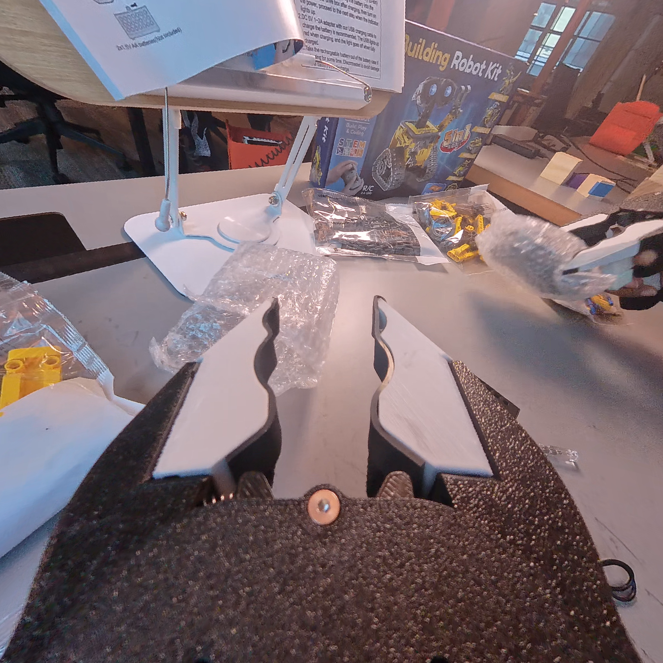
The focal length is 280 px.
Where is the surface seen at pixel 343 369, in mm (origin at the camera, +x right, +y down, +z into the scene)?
(11, 35, 252)

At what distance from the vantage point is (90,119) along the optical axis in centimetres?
206.1

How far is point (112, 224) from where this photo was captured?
0.316m

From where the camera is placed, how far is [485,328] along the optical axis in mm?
336

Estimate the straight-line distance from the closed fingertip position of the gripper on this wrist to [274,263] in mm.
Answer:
165

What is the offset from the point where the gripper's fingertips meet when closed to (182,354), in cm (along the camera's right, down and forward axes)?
(-11.9, 3.3, 7.0)

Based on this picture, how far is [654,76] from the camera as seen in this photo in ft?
10.048

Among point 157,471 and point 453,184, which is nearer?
point 157,471

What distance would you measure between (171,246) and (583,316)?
55.4 centimetres

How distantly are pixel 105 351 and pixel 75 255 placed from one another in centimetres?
13.2

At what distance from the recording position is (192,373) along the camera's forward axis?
0.290 ft

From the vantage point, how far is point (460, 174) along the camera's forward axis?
565 mm

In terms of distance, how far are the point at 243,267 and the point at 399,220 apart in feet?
0.897

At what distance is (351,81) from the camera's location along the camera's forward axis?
257 mm

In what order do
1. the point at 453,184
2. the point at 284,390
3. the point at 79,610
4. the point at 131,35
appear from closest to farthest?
the point at 79,610, the point at 131,35, the point at 284,390, the point at 453,184

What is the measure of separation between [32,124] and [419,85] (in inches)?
86.87

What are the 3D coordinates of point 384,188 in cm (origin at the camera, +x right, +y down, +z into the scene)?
(10.0, -26.9, 52.4)

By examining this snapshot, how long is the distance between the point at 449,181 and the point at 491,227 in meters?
0.331

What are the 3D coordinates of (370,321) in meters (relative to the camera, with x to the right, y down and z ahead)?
(0.042, -0.011, 0.301)

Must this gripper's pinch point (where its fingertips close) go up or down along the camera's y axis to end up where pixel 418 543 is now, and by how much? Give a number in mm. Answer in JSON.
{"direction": "down", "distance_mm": 51}

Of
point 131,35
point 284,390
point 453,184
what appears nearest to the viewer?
point 131,35

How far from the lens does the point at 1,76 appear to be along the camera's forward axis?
1291mm

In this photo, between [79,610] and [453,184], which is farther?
[453,184]

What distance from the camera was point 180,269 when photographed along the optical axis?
0.287m

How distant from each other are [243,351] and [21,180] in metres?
2.253

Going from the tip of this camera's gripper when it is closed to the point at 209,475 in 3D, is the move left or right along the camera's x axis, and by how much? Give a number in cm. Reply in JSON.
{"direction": "left", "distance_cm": 2.7}
